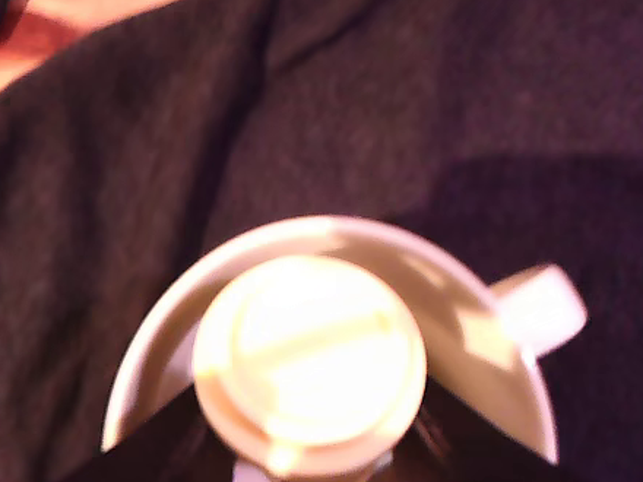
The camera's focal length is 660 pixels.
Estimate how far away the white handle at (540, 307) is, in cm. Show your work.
Actual size ≈ 1.7 cm
Edge pixels: (520, 272), (561, 344)
Apparent size = √((561 − 520)² + (344 − 272)²) = 83 px
Distance = focal length × actual size ÷ apparent size = 660 × 1.7 ÷ 83 = 13.5 cm
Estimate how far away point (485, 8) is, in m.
0.228
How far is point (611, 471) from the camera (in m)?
0.199
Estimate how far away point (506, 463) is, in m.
0.084
